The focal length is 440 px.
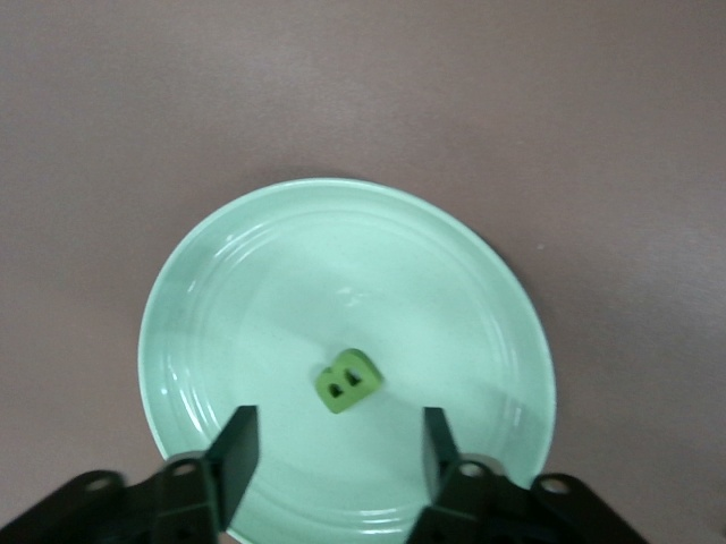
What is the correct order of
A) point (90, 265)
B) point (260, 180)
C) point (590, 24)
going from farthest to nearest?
point (90, 265)
point (260, 180)
point (590, 24)

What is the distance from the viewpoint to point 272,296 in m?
0.224

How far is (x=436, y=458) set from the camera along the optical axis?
0.411ft

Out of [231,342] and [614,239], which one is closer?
[614,239]

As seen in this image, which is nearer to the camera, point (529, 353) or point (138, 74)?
point (529, 353)

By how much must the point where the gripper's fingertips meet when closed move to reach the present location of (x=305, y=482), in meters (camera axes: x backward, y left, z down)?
(-0.076, 0.023, 0.051)

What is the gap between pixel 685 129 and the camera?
0.184 metres

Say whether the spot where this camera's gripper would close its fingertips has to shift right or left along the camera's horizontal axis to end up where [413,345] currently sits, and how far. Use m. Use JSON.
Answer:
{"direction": "right", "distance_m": 0.033}

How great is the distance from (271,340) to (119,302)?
95 millimetres

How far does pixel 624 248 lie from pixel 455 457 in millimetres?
133

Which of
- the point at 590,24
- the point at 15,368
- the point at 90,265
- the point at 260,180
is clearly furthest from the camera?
the point at 15,368

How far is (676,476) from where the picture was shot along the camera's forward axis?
21.1 centimetres

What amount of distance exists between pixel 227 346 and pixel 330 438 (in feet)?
0.241

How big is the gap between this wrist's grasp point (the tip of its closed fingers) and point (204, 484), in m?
0.065

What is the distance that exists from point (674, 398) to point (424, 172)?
158 millimetres

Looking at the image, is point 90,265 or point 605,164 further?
point 90,265

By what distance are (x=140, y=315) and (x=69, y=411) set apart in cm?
8.6

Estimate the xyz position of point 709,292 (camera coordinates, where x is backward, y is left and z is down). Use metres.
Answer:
(-0.194, -0.152, 0.007)

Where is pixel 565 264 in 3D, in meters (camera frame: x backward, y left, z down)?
(-0.202, -0.092, -0.006)

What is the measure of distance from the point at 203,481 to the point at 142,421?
18.3cm

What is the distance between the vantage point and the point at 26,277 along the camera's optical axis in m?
0.257

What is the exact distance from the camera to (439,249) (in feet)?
0.652

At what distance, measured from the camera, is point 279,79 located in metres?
0.209

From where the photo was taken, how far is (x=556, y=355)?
0.690 ft

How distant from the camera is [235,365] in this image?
0.236 m

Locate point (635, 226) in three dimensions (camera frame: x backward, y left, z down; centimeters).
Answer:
(-19.4, -12.0, -2.3)

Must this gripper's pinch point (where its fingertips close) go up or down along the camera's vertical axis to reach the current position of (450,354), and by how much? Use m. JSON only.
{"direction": "up", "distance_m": 0.025}
